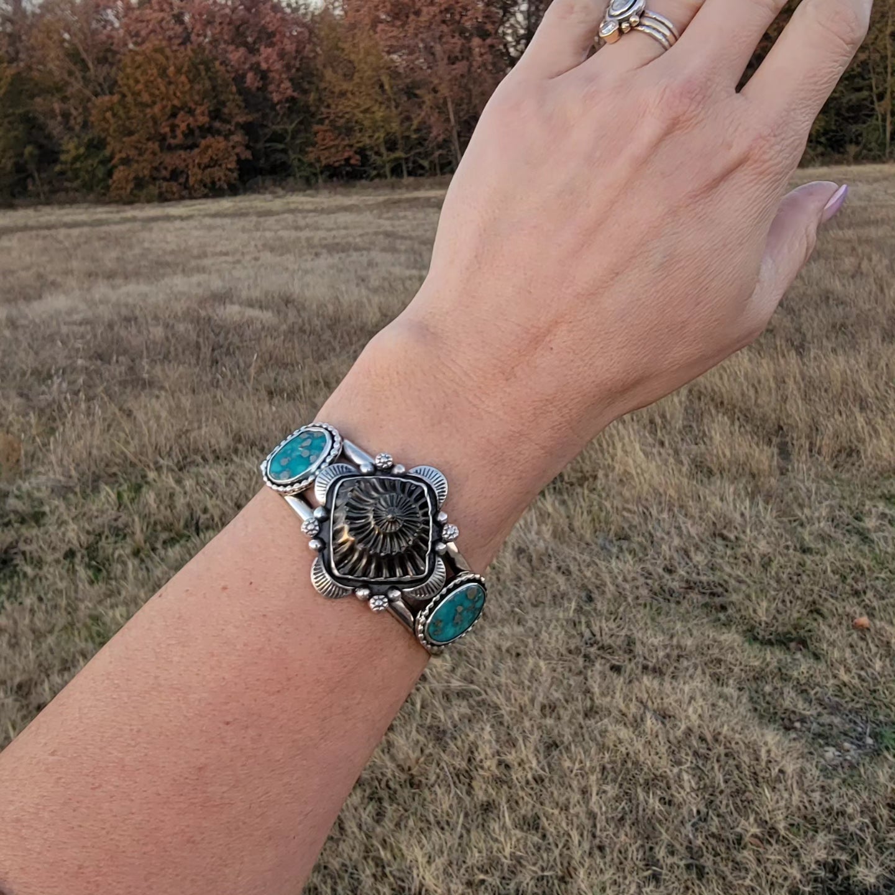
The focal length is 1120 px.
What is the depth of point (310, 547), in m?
0.245
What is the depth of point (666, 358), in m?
0.288
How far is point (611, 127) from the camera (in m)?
0.283
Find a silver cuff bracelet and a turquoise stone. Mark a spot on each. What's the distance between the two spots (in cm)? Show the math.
Silver cuff bracelet: pixel (378, 533), depth ≈ 25.4 cm
Turquoise stone: pixel (299, 455), depth ≈ 25.8 cm
Offset in the image plane ≈ 2.5 cm
Depth offset = 25.8 - 25.4 = 0.4 cm
Distance = √(offset in the image plane² + depth offset²) = √(2.5² + 0.4²) = 2.5 cm
